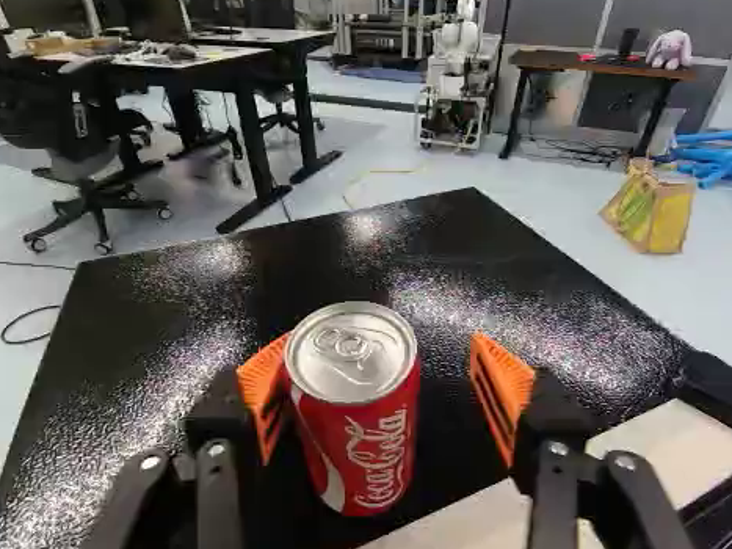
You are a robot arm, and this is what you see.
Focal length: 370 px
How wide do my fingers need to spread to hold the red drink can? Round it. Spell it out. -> Five centimetres.
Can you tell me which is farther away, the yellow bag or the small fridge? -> The yellow bag.
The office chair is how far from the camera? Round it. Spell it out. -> One hundred forty-three centimetres.
